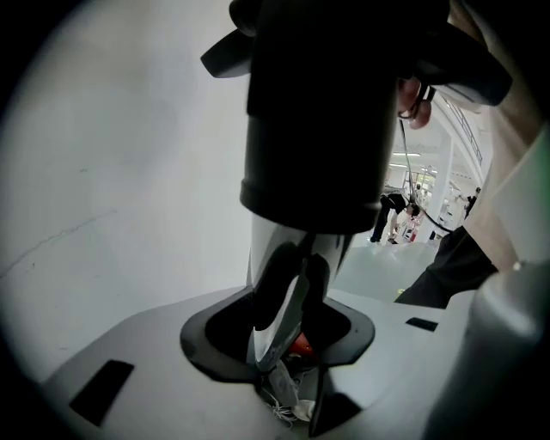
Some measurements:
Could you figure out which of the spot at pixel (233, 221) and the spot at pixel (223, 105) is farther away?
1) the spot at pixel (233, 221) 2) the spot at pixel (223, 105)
1)
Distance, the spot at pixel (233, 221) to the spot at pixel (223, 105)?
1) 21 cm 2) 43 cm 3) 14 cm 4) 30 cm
2)
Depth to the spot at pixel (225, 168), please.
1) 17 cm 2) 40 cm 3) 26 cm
2)
